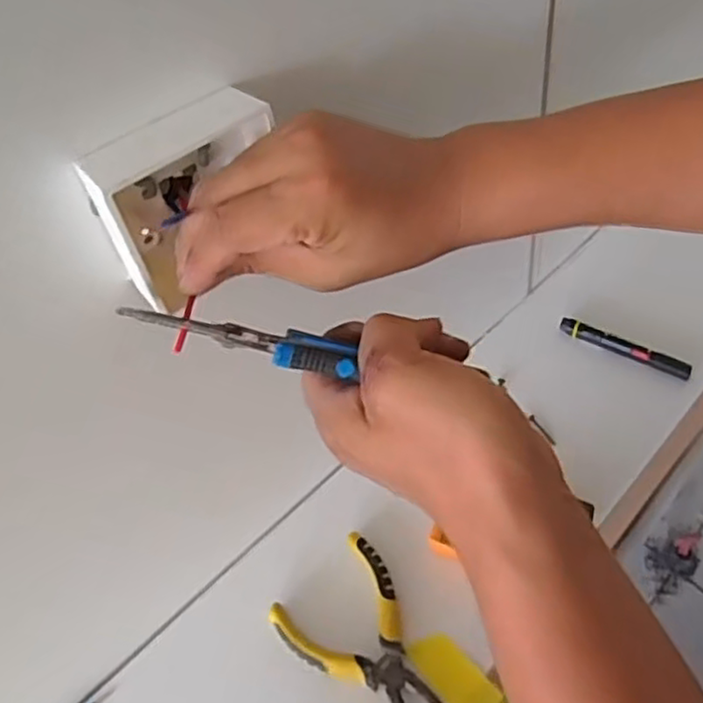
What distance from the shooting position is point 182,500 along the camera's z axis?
0.65 m

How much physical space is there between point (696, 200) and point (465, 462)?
0.564 ft

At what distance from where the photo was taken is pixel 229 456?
2.131ft

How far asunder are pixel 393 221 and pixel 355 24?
22.5 cm

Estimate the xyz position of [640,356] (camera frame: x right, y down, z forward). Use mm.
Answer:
(289, 1, 660)

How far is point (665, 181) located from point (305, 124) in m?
0.17

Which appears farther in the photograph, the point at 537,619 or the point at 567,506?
the point at 567,506

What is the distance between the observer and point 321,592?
0.60 m

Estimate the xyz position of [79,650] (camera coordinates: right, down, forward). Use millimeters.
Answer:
(-204, 217, 610)

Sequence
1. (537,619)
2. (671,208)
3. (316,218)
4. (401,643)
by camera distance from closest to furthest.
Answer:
1. (537,619)
2. (316,218)
3. (671,208)
4. (401,643)

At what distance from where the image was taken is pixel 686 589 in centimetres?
73.3

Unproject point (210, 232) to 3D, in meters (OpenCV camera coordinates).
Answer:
(-0.059, -0.053, 0.290)

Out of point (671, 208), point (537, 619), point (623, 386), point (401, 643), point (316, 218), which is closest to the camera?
point (537, 619)

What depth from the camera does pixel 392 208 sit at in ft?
0.95

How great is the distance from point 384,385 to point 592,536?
102 millimetres

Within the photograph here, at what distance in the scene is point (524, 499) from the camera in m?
0.26

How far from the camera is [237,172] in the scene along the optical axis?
0.29 meters

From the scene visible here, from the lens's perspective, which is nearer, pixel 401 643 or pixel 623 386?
pixel 401 643

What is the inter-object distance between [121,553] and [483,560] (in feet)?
1.49

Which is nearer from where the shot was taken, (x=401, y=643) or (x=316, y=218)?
(x=316, y=218)

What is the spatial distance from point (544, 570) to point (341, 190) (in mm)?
161

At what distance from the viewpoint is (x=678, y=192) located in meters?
0.30

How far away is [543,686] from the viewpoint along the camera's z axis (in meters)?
0.25
